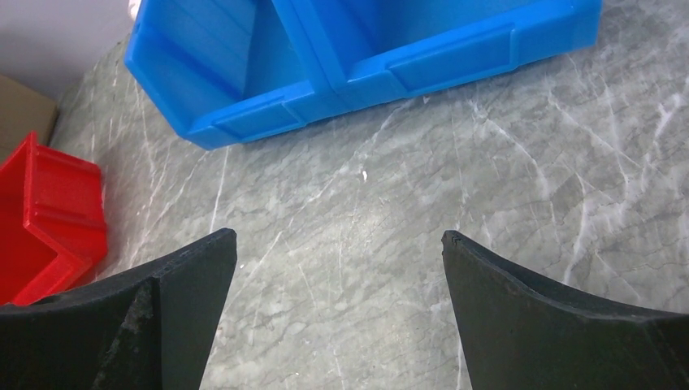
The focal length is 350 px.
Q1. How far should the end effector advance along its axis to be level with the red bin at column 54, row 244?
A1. 10.1 centimeters

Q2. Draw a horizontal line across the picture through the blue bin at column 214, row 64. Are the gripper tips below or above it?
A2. below

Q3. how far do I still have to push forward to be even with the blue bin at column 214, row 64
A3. 22.8 centimeters

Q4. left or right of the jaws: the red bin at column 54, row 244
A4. left

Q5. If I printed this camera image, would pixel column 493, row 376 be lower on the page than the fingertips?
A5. yes

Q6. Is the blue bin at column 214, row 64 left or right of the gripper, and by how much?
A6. left 12.6 centimeters

